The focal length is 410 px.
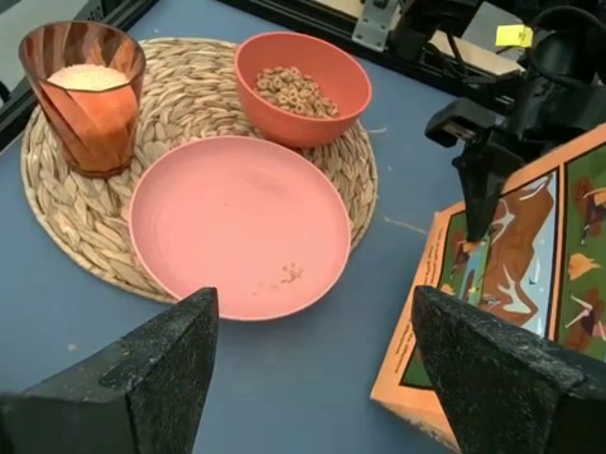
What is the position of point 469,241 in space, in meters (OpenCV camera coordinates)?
(0.138, 0.012, 0.345)

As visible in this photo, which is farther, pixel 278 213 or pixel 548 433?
pixel 278 213

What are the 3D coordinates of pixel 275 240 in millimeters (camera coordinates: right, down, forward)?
(-27, 13, 396)

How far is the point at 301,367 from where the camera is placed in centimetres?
35.0

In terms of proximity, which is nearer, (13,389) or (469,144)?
(13,389)

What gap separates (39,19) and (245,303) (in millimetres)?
1965

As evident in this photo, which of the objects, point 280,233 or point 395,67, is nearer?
point 280,233

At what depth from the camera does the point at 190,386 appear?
78mm

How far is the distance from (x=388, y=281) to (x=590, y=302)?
8.26 inches

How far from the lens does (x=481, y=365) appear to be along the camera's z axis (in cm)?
7.8

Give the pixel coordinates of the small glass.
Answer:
(83, 95)

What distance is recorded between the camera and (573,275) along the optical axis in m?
0.242

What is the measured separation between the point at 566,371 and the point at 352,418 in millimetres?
308

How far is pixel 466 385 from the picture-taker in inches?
3.31

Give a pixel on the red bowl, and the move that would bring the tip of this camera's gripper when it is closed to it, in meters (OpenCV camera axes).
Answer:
(302, 88), offset (-0.007, -0.180, 0.364)

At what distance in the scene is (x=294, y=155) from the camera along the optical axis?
42.0cm

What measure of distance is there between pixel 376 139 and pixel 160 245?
0.315 meters

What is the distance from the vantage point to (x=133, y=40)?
0.336 metres

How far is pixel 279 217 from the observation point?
16.24 inches
